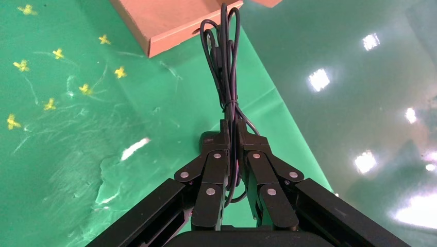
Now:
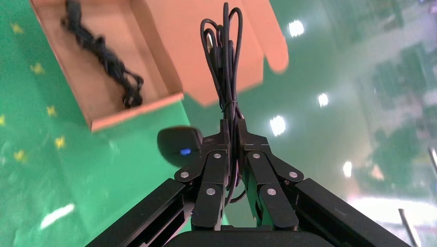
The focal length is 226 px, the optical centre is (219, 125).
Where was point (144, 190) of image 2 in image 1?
[215, 119]
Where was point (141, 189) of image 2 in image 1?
[213, 119]
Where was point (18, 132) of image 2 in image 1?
[78, 65]
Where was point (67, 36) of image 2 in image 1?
out of view
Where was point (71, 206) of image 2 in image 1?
[146, 139]
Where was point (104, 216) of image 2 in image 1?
[180, 148]
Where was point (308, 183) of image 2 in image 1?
on the gripper
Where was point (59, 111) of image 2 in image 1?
[113, 41]
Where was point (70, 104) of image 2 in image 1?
[121, 32]
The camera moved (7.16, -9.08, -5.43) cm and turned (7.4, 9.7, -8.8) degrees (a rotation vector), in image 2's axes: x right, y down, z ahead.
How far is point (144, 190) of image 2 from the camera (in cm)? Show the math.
Match in image 1: (215, 119)
Lens distortion: small
Without the rotation = (215, 119) rotated by (-7.4, -9.7, 8.8) degrees = (175, 145)
Disparity in y = 145 - 190 = -45 px
Pixels from centre = 145 - 125 = 20 px
Depth = (focal length * move down - pixels from centre * move ahead) / disparity = (226 * (-9.08) - 20 * (-5.43)) / (-45) = (-2052.08 - (-108.6)) / (-45) = -1943.48 / (-45) = 43.2 cm
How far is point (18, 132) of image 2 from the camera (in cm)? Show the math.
Match in image 1: (78, 65)
Lens distortion: small
Without the rotation = (78, 65) rotated by (-7.4, -9.7, 8.8) degrees = (35, 64)
Disparity in y = 64 - 132 = -68 px
Pixels from centre = 64 - 125 = -61 px
Depth = (focal length * move down - pixels from centre * move ahead) / disparity = (226 * (-9.08) - (-61) * (-5.43)) / (-68) = (-2052.08 - 331.23) / (-68) = -2383.31 / (-68) = 35.0 cm
